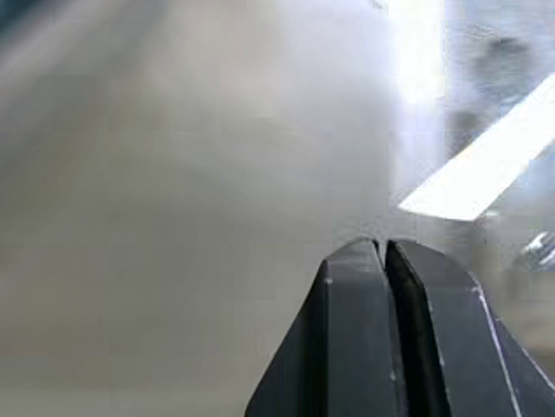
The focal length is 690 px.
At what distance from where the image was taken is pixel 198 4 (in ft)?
1.068

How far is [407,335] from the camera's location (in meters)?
0.072

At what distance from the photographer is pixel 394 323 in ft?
0.242

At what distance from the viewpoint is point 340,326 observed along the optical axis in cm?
7.2

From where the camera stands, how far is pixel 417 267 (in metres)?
0.078

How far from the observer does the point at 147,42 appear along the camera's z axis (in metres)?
0.293

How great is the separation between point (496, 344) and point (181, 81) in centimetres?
22.8

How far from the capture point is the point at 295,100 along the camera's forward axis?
0.936 ft

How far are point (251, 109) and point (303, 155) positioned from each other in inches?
1.24

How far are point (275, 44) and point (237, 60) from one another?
0.025 m

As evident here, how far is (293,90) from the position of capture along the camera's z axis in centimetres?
29.0

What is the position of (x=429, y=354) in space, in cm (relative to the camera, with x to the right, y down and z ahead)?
(1.5, 1.4, 6.6)

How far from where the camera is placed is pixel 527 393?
6.3 cm

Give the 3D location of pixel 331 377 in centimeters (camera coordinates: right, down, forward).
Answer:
(0.5, 1.6, 6.5)

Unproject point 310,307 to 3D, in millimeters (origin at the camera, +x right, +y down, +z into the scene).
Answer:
(4, 11, 78)

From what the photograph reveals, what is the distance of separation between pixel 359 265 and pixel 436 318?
0.051 feet
